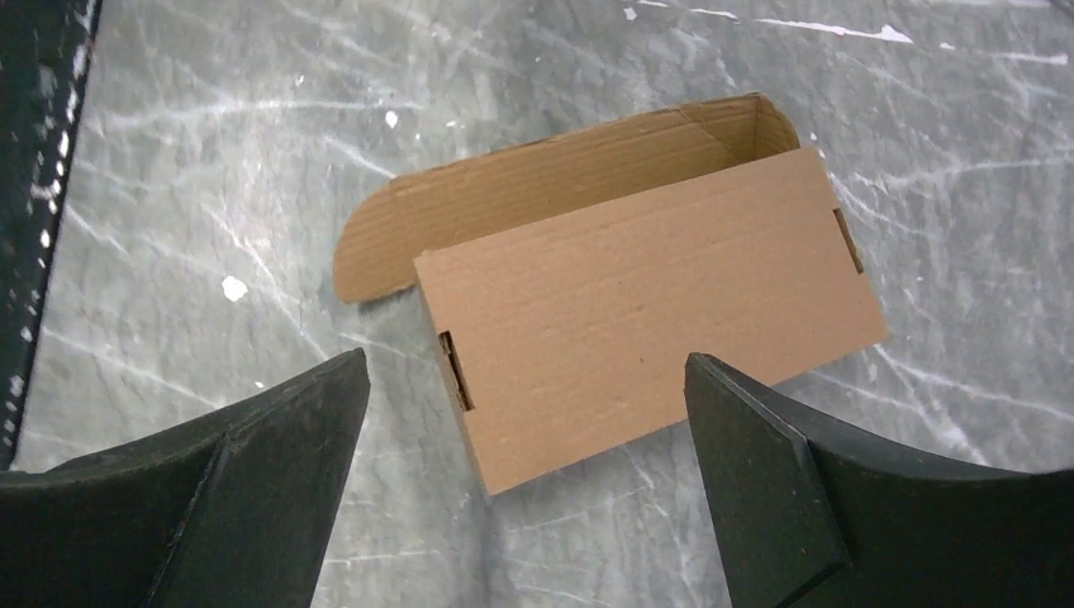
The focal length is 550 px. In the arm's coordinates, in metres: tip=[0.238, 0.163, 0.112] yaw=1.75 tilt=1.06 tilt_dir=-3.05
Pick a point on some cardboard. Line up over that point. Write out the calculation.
Cardboard: pixel (706, 265)
Where the gripper would land: (507, 379)
Error right in the image ≈ 0.080 m
Error up in the image ≈ 0.048 m
Image right, in the arm's axes = (cos(yaw), sin(yaw)) = (cos(1.75), sin(1.75)) = (-0.178, 0.984)
Image up, in the arm's axes = (-sin(yaw), cos(yaw)) = (-0.984, -0.178)
Move = error right × image right + error up × image up = 0.080 × (-0.178, 0.984) + 0.048 × (-0.984, -0.178) = (-0.061, 0.070) m
Goal = tip + move = (0.238, 0.163) + (-0.061, 0.070) = (0.177, 0.233) m
Length of the move = √((-0.061)² + 0.070²) = 0.093 m
Lined up to begin with (within 0.02 m)? 0.093 ≥ 0.02, so no
